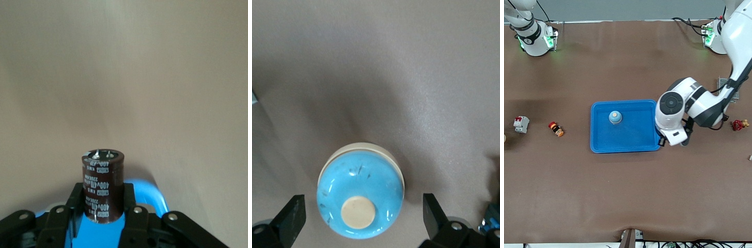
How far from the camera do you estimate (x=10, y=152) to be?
27.0cm

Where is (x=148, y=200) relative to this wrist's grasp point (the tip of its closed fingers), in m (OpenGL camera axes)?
(0.047, -0.032, -0.089)

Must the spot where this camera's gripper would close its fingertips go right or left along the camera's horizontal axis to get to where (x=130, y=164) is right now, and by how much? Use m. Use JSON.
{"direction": "right", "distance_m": 0.025}

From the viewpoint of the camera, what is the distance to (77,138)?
0.265m

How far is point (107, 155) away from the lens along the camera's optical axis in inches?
5.54

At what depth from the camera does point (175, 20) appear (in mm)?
250

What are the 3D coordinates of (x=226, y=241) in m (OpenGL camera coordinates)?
(0.136, -0.156, -0.268)

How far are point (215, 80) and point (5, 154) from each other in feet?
0.970

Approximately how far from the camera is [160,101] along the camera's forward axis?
258mm

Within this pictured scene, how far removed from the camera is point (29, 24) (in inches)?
10.09

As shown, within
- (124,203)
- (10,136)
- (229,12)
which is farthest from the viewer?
(10,136)

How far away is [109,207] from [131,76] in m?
0.170

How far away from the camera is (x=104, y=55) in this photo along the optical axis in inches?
10.08

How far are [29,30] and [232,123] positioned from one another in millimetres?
287

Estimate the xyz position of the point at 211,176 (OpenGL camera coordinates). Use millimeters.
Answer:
(113, -69, -262)

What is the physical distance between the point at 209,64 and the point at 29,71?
231 mm

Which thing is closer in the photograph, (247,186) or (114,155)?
(114,155)

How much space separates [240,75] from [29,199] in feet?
1.060

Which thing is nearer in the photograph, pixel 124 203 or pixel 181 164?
pixel 124 203

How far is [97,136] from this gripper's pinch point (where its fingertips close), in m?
0.113

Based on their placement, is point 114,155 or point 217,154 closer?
point 114,155

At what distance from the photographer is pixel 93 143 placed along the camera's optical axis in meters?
0.265

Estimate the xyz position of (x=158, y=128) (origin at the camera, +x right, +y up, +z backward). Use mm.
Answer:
(45, -6, -260)

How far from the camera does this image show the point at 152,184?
0.872ft

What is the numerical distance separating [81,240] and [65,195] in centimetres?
6.6

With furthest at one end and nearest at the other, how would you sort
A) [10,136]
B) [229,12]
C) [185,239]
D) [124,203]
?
[10,136] > [229,12] > [124,203] > [185,239]

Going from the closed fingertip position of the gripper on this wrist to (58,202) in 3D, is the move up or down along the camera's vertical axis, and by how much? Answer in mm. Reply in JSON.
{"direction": "down", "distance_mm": 44}
